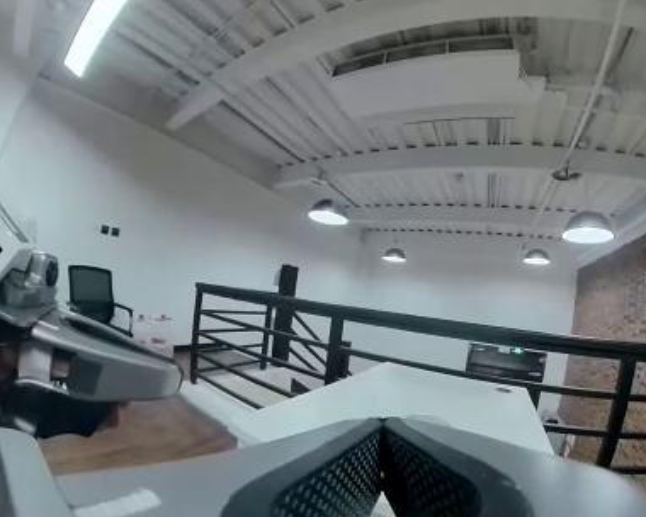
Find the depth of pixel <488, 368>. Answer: 16.2 ft
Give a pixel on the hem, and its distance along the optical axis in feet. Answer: I can't see the hem here.
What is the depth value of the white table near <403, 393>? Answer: 2.2 ft
